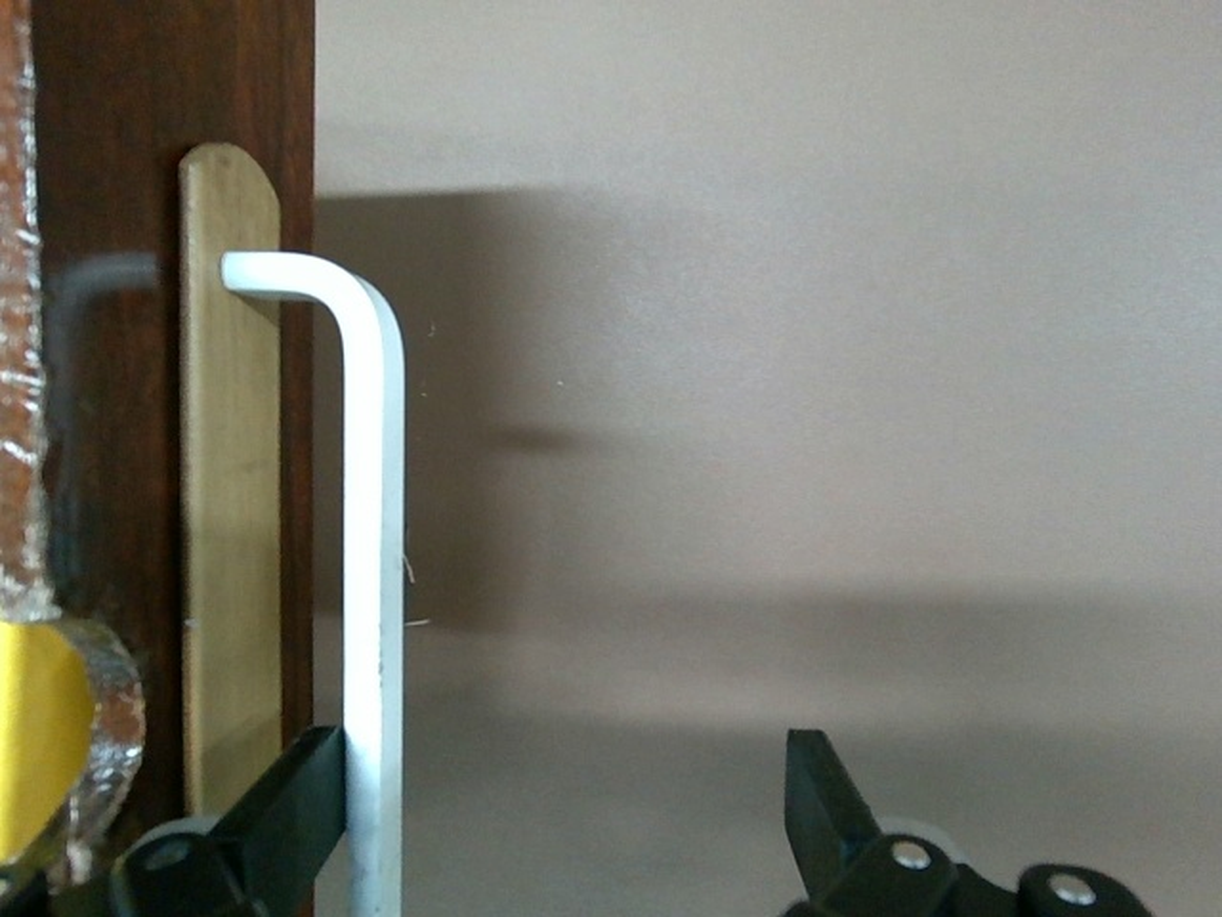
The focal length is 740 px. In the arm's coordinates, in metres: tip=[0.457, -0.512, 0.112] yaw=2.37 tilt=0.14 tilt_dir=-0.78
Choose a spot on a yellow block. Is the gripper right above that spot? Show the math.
Yellow block: at (44, 682)
Where the gripper would land: (636, 599)
Offset right in the picture ≈ -0.079 m
Offset up in the picture ≈ 0.032 m, ignoring height (the point only appears below the landing spot because of the viewpoint)
Picture right, in the arm's axes = (cos(yaw), sin(yaw)) = (cos(2.37), sin(2.37)) = (-0.717, 0.697)
Picture up, in the arm's axes = (-sin(yaw), cos(yaw)) = (-0.697, -0.717)
Move = offset right * picture right + offset up * picture up = -0.079 * (-0.717, 0.697) + 0.032 * (-0.697, -0.717) = (0.034, -0.078) m
New position = tip + move = (0.457, -0.512) + (0.034, -0.078) = (0.491, -0.590) m
Length of the move = sqrt(0.034^2 + (-0.078)^2) = 0.085 m
Lined up (within 0.02 m)? 0.085 >= 0.02, so no
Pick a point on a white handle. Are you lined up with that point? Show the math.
White handle: at (270, 276)
Where the gripper would land: (636, 599)
Offset right in the picture ≈ -0.052 m
Offset up in the picture ≈ 0.103 m
Picture right, in the arm's axes = (cos(yaw), sin(yaw)) = (cos(2.37), sin(2.37)) = (-0.717, 0.697)
Picture up, in the arm's axes = (-sin(yaw), cos(yaw)) = (-0.697, -0.717)
Move = offset right * picture right + offset up * picture up = -0.052 * (-0.717, 0.697) + 0.103 * (-0.697, -0.717) = (-0.035, -0.110) m
New position = tip + move = (0.457, -0.512) + (-0.035, -0.110) = (0.422, -0.622) m
Length of the move = sqrt((-0.035)^2 + (-0.110)^2) = 0.115 m
Lined up (within 0.02 m)? 0.115 >= 0.02, so no
